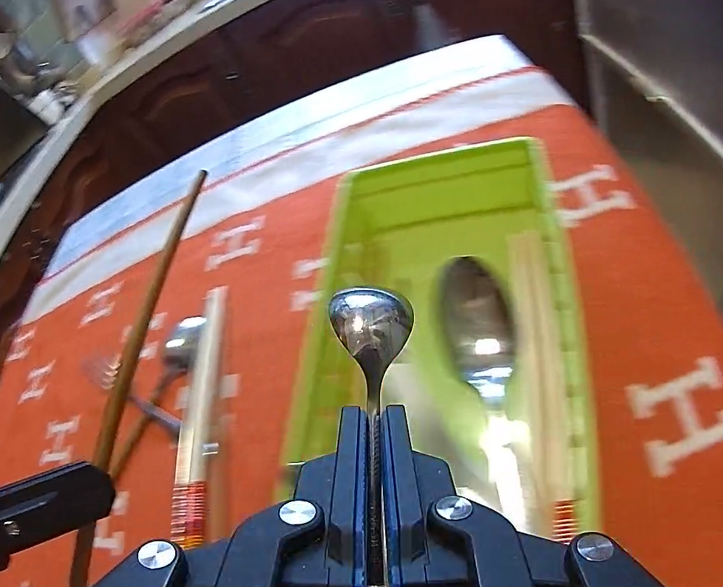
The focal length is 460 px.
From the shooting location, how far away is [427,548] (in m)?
0.07

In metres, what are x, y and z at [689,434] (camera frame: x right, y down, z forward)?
(0.143, 0.060, 0.153)

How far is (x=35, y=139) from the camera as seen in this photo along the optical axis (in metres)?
0.82

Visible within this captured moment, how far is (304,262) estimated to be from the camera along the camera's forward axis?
315 mm

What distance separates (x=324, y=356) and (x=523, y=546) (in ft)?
0.48

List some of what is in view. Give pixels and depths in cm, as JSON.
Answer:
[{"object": "big metal spoon", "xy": [478, 314], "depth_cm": 21.1}, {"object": "small metal spoon", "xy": [371, 322], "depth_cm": 13.4}]

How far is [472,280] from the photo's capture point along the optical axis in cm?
22.0

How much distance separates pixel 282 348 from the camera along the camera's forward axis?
27.6cm

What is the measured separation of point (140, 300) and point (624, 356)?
0.38 metres

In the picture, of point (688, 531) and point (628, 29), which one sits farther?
point (628, 29)

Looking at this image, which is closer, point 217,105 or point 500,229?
point 500,229

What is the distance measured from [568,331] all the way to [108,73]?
3.969 ft

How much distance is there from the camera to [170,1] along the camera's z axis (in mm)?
1089

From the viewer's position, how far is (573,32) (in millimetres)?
830

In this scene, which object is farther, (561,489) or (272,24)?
(272,24)

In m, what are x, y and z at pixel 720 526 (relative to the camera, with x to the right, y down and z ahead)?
(0.148, 0.094, 0.124)

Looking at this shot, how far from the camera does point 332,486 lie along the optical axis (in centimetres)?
8.6

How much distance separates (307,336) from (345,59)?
0.81m
